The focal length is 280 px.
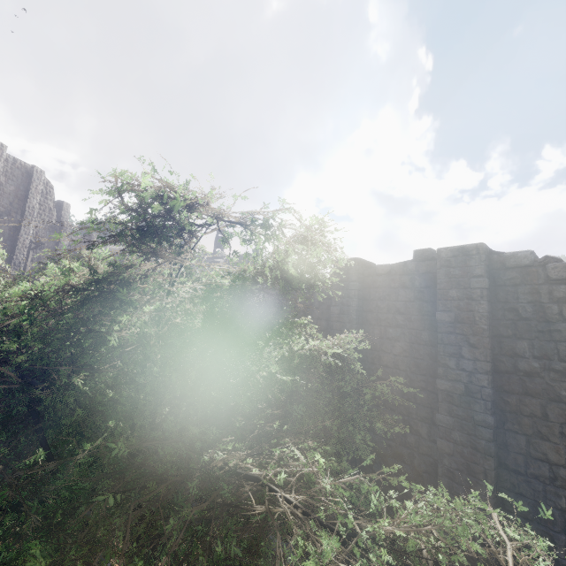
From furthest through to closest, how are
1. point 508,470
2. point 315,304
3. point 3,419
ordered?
point 315,304 → point 508,470 → point 3,419

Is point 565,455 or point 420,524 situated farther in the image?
point 565,455

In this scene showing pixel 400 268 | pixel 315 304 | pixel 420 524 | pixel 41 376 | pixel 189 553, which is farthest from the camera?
pixel 315 304

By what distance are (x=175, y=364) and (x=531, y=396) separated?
8.63 meters

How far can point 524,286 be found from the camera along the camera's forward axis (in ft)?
24.8

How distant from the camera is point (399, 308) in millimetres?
10125

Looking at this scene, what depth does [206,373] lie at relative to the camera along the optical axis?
4.31 meters

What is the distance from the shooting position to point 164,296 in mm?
3371

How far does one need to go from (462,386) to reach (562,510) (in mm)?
3004

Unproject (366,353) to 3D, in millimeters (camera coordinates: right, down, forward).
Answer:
(3198, 2690, 10828)

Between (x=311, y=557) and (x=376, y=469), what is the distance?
31.2 ft

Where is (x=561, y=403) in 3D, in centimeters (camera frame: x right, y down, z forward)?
(658, 285, 669)

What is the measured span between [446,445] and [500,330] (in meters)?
3.55

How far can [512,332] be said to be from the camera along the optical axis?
7.59 m

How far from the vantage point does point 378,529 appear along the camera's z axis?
2.26 metres

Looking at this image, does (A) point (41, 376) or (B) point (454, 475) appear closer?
(A) point (41, 376)

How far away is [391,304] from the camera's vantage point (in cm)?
1038

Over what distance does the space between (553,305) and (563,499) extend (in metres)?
4.40

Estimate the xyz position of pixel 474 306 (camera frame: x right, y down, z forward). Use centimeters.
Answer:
(542, 66, 802)

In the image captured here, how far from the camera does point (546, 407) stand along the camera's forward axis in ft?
22.5

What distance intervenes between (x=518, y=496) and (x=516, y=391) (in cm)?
249

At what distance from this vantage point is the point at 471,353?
25.8 ft

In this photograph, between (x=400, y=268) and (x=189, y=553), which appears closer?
(x=189, y=553)
